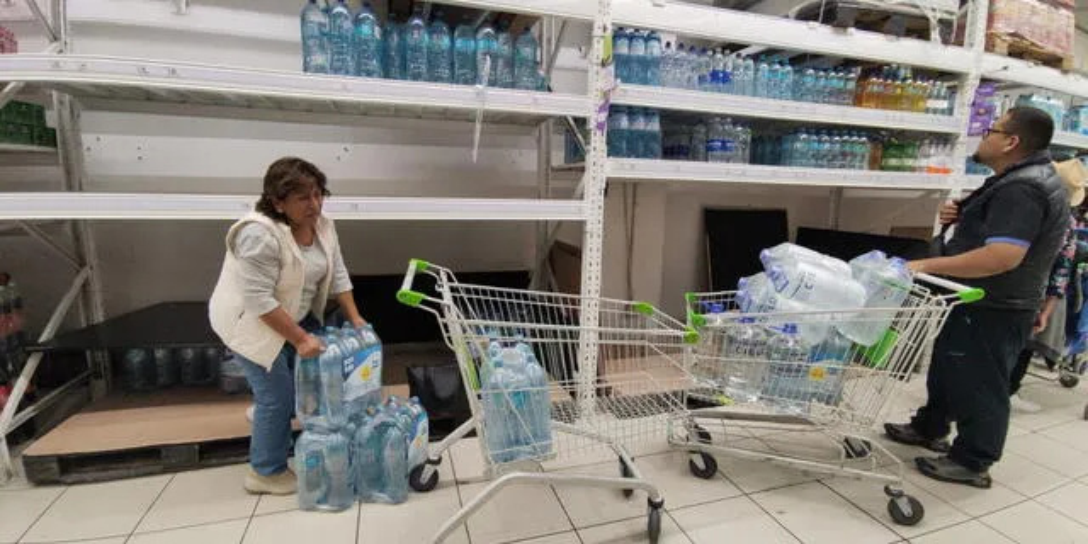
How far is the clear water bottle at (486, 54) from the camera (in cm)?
247.5
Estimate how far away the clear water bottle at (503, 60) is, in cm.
255.3
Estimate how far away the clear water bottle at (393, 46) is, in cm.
243.2
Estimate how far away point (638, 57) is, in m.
2.66
